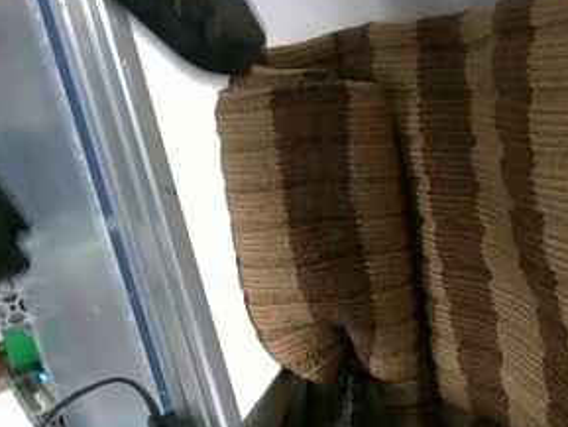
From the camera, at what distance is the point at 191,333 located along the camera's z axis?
0.915ft

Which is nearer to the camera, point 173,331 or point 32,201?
point 173,331

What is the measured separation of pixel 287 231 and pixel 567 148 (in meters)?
0.049

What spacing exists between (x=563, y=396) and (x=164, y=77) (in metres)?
0.165

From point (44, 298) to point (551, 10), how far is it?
1.822 feet

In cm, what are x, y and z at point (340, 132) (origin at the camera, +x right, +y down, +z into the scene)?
(0.9, -1.2, 12.2)

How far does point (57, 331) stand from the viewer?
1.914 feet

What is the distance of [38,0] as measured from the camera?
1.037ft

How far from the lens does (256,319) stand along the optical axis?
0.130m

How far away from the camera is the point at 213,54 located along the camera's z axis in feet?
0.242

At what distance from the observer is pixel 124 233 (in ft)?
1.047

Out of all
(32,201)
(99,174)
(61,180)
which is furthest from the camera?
(32,201)

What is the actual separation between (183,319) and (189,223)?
50mm

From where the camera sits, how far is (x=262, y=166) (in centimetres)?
12.4

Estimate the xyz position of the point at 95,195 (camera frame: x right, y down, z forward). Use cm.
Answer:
(-7.8, -0.7, 33.3)

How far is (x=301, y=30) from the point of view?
0.155 m

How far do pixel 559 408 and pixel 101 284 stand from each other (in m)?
0.307

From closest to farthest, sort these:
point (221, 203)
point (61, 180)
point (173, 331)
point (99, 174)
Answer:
1. point (221, 203)
2. point (173, 331)
3. point (99, 174)
4. point (61, 180)

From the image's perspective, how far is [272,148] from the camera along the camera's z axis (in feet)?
0.401

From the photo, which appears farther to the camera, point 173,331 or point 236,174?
point 173,331

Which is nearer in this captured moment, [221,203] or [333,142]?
[333,142]

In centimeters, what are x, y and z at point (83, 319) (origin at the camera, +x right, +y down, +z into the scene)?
(-11.8, 6.3, 46.4)
